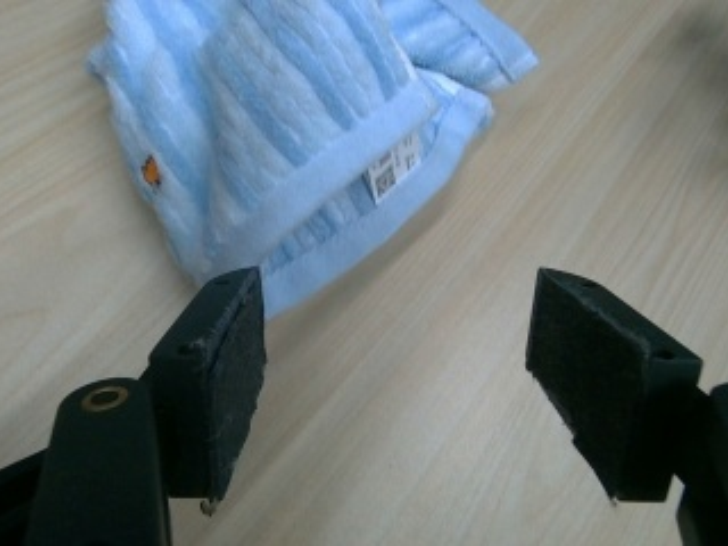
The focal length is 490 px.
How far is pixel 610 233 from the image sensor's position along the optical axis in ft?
0.743

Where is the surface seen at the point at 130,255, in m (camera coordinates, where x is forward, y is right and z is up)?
(0.169, -0.081, 0.006)

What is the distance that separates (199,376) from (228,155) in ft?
0.291

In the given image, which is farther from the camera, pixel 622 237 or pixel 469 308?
pixel 622 237

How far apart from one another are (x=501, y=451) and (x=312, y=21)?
155 mm

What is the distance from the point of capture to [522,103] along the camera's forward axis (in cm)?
24.3

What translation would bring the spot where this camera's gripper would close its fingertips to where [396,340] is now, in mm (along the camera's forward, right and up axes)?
(69, 4, -18)

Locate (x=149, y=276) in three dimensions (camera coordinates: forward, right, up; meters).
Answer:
(0.168, -0.074, -0.001)

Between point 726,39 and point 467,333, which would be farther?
point 726,39

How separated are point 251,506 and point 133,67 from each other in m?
0.145

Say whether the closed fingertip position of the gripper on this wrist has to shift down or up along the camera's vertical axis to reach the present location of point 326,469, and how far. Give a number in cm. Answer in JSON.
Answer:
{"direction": "down", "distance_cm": 5.7}

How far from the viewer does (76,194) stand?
0.171 m

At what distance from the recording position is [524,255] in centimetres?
21.0

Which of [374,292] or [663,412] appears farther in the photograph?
[374,292]

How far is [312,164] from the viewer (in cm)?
13.7

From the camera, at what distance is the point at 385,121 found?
0.479 feet

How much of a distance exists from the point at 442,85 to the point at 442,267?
0.078 m

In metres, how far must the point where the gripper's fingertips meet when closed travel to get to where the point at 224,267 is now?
0.057

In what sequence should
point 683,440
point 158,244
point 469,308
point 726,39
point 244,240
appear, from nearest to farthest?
point 683,440 → point 244,240 → point 158,244 → point 469,308 → point 726,39

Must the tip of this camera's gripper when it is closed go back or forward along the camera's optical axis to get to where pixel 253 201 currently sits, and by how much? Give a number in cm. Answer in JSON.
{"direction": "forward", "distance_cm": 2.3}

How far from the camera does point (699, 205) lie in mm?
247

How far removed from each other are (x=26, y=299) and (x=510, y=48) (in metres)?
0.206

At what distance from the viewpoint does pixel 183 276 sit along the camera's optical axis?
6.72 inches

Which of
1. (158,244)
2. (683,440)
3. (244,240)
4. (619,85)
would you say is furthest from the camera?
(619,85)

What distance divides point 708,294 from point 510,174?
0.350ft

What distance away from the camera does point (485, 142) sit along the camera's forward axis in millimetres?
227

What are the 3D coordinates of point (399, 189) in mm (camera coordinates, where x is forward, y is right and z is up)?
(177, 13, 30)
